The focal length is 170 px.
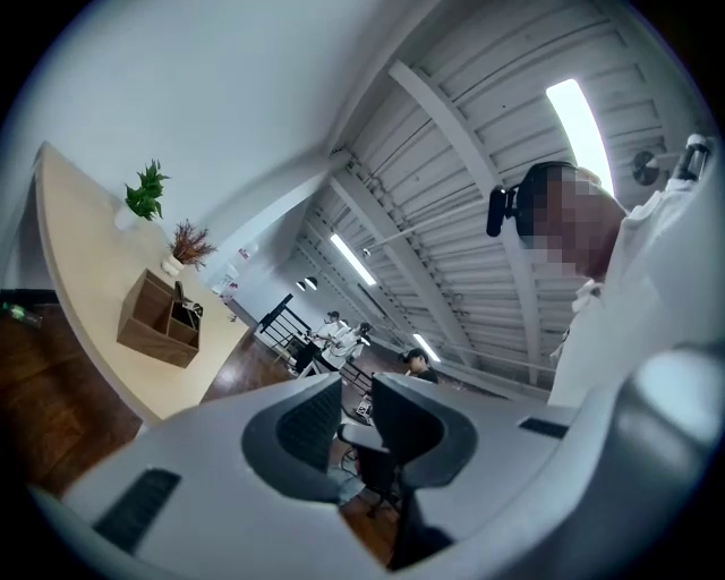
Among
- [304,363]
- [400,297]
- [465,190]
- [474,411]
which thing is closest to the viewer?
[474,411]

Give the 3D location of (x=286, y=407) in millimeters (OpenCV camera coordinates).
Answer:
(-34, 53, 65)

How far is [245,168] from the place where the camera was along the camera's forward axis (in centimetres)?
109.7

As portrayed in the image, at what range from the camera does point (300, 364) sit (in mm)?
3197

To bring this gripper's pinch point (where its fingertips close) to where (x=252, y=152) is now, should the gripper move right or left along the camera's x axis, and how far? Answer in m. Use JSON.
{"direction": "left", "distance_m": 0.850}

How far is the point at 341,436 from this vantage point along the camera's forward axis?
17.1 cm

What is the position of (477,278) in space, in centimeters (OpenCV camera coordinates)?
(168.7, -16.5, 218.6)

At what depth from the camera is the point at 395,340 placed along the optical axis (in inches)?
194.60

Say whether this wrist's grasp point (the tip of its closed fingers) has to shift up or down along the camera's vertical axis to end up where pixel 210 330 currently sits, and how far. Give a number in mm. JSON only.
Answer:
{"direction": "down", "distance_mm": 116}

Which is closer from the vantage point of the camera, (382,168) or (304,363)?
(382,168)

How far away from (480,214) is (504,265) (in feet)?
2.396

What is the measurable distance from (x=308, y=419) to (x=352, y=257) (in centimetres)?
291.6

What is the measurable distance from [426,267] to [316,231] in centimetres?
262.9

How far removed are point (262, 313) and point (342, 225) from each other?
2.930m

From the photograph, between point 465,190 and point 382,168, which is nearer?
point 465,190

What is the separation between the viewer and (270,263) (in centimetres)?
412.2

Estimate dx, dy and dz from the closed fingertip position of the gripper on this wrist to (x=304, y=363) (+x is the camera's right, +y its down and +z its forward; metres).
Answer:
(-1.133, 1.429, 3.101)

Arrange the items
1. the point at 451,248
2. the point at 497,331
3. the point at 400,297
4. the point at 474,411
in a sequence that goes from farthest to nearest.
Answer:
the point at 400,297, the point at 497,331, the point at 451,248, the point at 474,411

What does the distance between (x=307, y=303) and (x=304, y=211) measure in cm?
231.7

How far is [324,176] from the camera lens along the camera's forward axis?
1.968 metres

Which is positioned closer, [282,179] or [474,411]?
[474,411]

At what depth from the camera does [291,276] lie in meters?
4.382

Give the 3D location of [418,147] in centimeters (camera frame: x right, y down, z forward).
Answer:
(60.4, -146.9, 142.5)

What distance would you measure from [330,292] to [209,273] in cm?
330.6

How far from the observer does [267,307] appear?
4.078 metres

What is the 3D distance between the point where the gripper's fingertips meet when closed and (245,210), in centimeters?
196.5

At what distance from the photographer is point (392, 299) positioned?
447.8 cm
